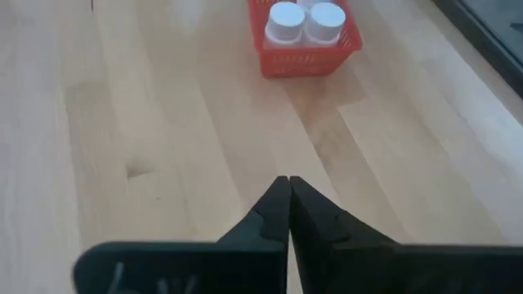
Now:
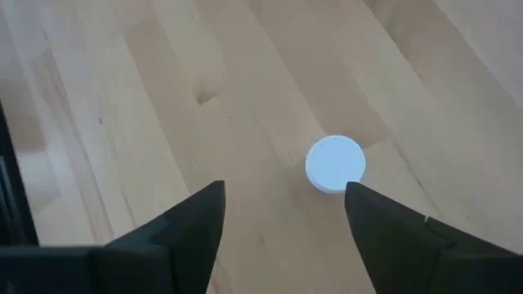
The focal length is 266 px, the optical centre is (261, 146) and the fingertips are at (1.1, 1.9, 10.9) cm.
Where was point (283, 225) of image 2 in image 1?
out of view
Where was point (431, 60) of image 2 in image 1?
[346, 180]
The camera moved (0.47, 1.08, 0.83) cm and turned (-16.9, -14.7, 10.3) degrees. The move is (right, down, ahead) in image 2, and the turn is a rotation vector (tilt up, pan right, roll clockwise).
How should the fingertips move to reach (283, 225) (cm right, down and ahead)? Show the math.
Same point in image 1: out of view, so can't triangulate
Depth: about 23.8 cm
Right of the camera = (x - centre x) * depth / focal length = (283 - 261) * 23.8 / 266 = 2.0 cm
Down from the camera = (y - centre y) * depth / focal length = (225 - 146) * 23.8 / 266 = 7.1 cm
From the fingertips = (right, down, depth) - fingertips = (2.0, 7.1, 23.8) - (1.1, 1.9, 10.9) = (0.9, 5.2, 12.9) cm
If I closed now, would that point be between the fingertips? no
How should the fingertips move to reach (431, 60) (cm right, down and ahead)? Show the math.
Same point in image 1: (346, 180)
Lens distortion: small
With the camera's turn undone = (346, 180) rotated by (16.9, 14.7, -10.3) degrees = (430, 75)
Parallax in y = 75 - 60 = 15 px
Pixels from centre = 75 - 146 = -71 px
Depth = (focal length * move down - pixels from centre * move ahead) / parallax = (266 * 1.08 - (-71) * 0.83) / 15 = (287.28 - (-58.93)) / 15 = 346.21 / 15 = 23.1 cm
Right of the camera = (x - centre x) * depth / focal length = (431 - 261) * 23.1 / 266 = 14.8 cm
Down from the camera = (y - centre y) * depth / focal length = (60 - 146) * 23.1 / 266 = -7.5 cm
From the fingertips = (right, down, depth) - fingertips = (14.8, -7.5, 23.1) - (1.1, 1.9, 10.9) = (13.7, -9.4, 12.2) cm
If I closed now, would that point be between the fingertips? no
